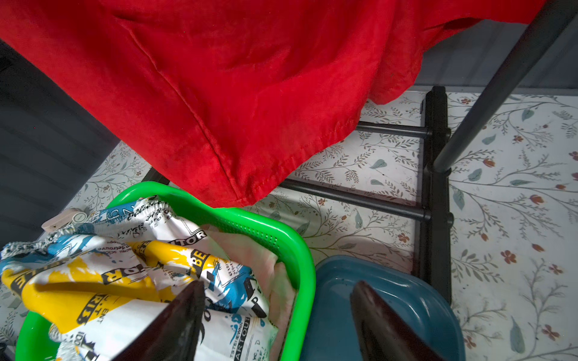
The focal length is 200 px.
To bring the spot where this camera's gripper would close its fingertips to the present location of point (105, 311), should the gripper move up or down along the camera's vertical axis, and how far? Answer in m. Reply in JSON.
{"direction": "down", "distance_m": 0.049}

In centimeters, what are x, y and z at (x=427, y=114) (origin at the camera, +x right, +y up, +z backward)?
(28.3, 11.2, -38.8)

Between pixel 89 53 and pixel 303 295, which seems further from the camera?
pixel 303 295

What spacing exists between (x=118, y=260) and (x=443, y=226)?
0.394m

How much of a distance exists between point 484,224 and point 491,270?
62 millimetres

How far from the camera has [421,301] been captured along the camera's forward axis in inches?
9.65

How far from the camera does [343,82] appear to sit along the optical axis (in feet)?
0.774

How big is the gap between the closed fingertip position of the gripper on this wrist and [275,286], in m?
0.203

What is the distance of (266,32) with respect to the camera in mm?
184

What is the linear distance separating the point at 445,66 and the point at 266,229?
507 millimetres

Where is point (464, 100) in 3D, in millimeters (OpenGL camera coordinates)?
(385, 149, -420)

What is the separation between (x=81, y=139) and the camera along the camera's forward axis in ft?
1.954

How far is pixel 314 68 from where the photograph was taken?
226mm

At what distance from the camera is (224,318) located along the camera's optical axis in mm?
194

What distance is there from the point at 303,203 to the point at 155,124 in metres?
0.272

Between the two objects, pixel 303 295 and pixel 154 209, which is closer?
pixel 303 295

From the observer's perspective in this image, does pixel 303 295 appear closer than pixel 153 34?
No

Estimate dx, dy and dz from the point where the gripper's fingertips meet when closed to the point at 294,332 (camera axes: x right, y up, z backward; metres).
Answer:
(0.014, -0.099, -0.113)

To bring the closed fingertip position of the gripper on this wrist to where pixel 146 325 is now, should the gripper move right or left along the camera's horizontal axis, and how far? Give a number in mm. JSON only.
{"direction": "left", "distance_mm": 110}

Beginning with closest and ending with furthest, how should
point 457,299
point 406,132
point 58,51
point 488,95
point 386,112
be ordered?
point 58,51
point 488,95
point 457,299
point 406,132
point 386,112

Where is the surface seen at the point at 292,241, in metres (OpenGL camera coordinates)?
(0.016, -0.076, -0.259)

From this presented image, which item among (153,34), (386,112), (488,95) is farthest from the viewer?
(386,112)

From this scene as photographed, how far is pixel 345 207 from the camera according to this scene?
362 mm

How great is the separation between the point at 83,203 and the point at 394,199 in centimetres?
71.7

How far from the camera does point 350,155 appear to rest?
0.414 m

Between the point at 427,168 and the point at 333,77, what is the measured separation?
0.220 m

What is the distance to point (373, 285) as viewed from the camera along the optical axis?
284mm
